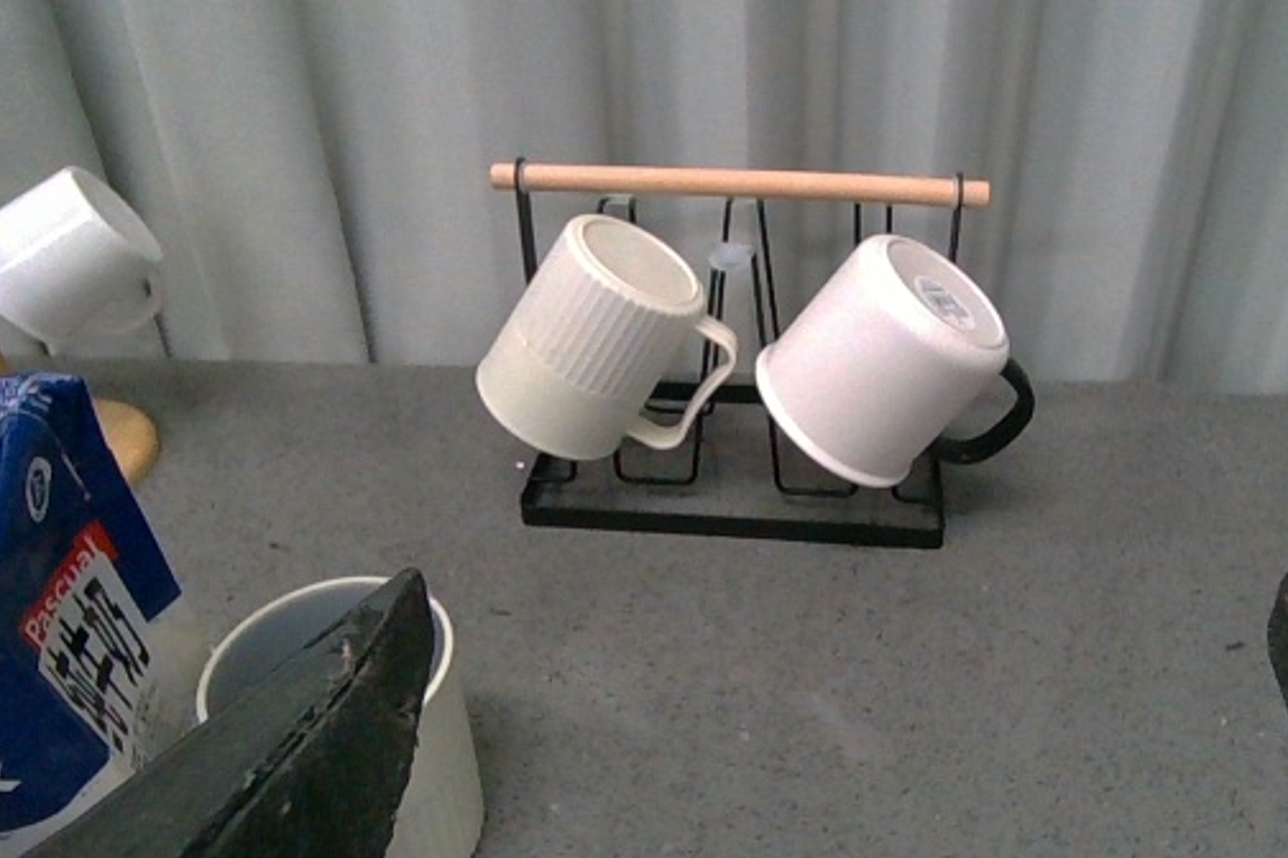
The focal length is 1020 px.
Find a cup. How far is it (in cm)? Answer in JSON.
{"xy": [612, 302], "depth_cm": 45.7}
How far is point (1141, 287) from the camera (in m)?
0.656
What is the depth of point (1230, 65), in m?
0.613
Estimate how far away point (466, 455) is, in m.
0.605
